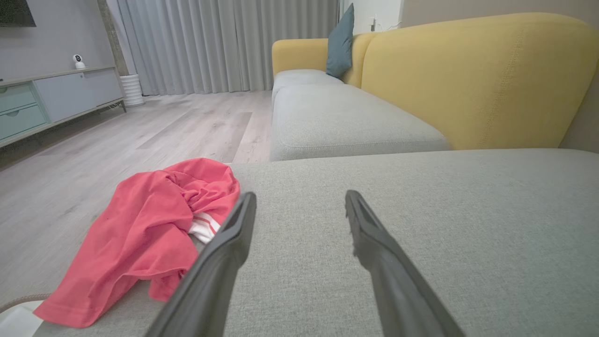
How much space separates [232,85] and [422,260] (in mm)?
3854

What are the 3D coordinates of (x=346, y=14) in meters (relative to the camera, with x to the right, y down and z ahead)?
(0.360, -1.263, 1.720)

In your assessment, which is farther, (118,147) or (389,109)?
(118,147)

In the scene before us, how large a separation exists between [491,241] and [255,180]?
35.4 centimetres

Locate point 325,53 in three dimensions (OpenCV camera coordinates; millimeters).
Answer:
(307, -1455, 2635)

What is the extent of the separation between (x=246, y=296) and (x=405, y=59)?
3.805 feet

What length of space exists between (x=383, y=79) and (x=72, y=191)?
1738 mm

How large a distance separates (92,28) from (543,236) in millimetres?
3936

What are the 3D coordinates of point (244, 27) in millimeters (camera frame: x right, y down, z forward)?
(-788, -2173, 3226)

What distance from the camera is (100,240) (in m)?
0.278

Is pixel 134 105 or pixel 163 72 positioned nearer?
pixel 134 105

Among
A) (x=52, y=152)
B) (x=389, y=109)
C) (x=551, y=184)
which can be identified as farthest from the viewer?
(x=52, y=152)

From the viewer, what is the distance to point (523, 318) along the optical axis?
19.6 cm

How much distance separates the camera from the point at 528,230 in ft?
0.908

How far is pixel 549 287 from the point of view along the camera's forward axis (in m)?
0.216

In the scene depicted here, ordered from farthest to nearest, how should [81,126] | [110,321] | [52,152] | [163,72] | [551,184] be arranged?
1. [163,72]
2. [81,126]
3. [52,152]
4. [551,184]
5. [110,321]

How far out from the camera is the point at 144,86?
3452 mm

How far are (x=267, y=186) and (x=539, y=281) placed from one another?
363mm

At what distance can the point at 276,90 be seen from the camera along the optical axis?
1709 millimetres

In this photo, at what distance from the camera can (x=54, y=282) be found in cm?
66.1

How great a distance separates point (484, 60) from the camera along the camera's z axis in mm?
614

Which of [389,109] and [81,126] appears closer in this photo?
[389,109]

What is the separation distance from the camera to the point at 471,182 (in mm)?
372
